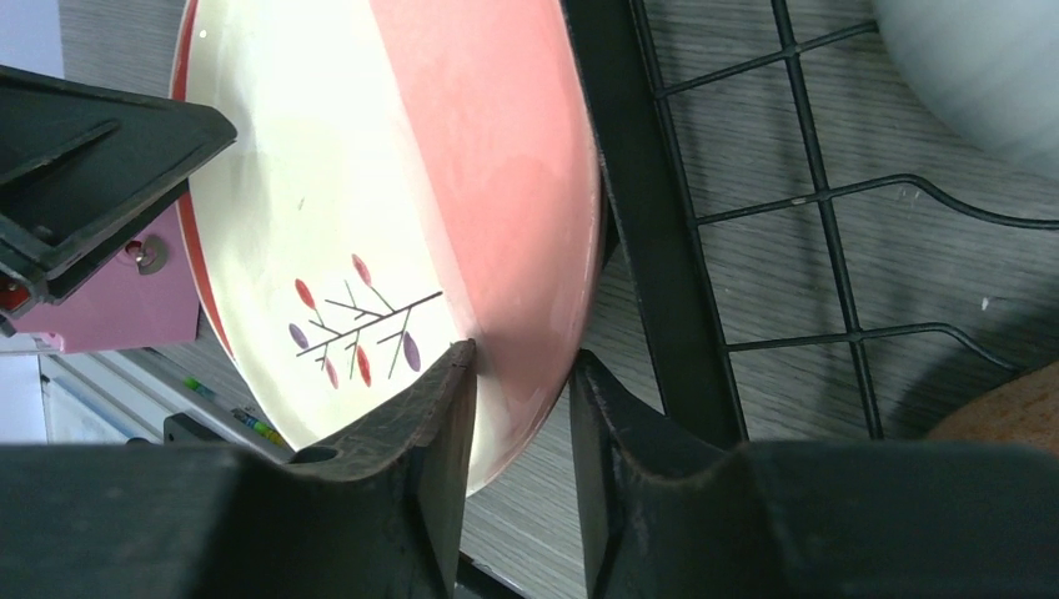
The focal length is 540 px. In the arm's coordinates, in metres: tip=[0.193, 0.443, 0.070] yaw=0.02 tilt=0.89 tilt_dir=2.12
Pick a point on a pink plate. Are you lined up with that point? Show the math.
Pink plate: at (391, 212)
Going straight down, the gripper lands at: (521, 362)
Offset right in the image ≈ -0.052 m
Offset up in the image ≈ 0.041 m
Image right, in the arm's axes = (cos(yaw), sin(yaw)) = (cos(0.02), sin(0.02)) = (1.000, 0.020)
Image up, in the arm's axes = (-sin(yaw), cos(yaw)) = (-0.020, 1.000)
Move = offset right × image right + offset up × image up = -0.052 × (1.000, 0.020) + 0.041 × (-0.020, 1.000) = (-0.053, 0.040) m
Goal = tip + move = (0.193, 0.443) + (-0.053, 0.040) = (0.140, 0.483) m
Distance to move = √((-0.053)² + 0.040²) = 0.066 m
Lined up (within 0.02 m)? 0.066 ≥ 0.02, so no
